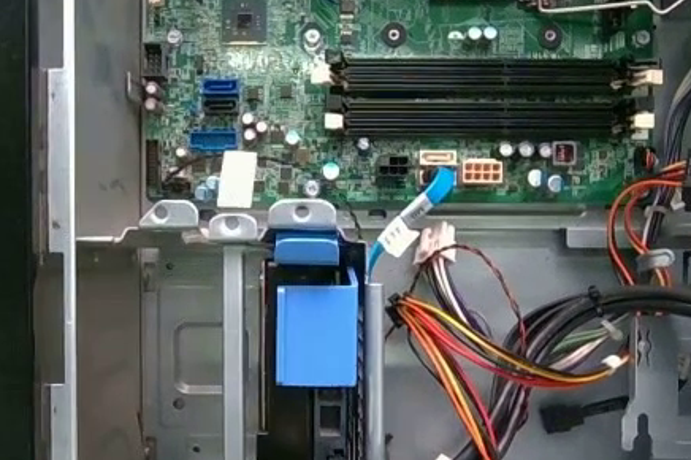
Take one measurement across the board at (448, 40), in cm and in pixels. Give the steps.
Actual span ≈ 24.1 cm
Opposite edges: (146, 40), (653, 40)
Apparent span = 653 - 146 = 507 px
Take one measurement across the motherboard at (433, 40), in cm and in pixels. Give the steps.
Actual span ≈ 24.1 cm
Opposite edges: (146, 40), (653, 40)
Apparent span = 653 - 146 = 507 px
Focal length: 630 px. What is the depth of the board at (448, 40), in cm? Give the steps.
Distance = focal length × actual span / apparent span = 630 × 24.1 / 507 = 29.9 cm
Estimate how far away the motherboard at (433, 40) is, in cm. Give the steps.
Distance = focal length × actual span / apparent span = 630 × 24.1 / 507 = 29.9 cm
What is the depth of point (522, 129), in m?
0.291
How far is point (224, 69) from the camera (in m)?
0.298
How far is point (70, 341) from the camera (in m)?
0.152
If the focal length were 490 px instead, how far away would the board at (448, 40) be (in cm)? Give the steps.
Distance = focal length × actual span / apparent span = 490 × 24.1 / 507 = 23.3 cm
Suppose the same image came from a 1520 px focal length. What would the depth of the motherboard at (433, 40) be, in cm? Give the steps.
Distance = focal length × actual span / apparent span = 1520 × 24.1 / 507 = 72.3 cm
